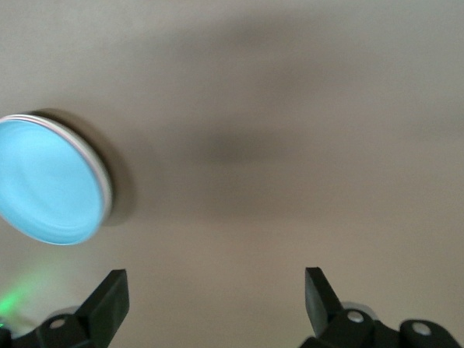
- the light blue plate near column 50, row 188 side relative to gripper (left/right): left
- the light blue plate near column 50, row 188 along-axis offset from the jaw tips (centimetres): 29.1
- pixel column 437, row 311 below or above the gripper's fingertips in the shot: below
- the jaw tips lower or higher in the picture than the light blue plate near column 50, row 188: lower
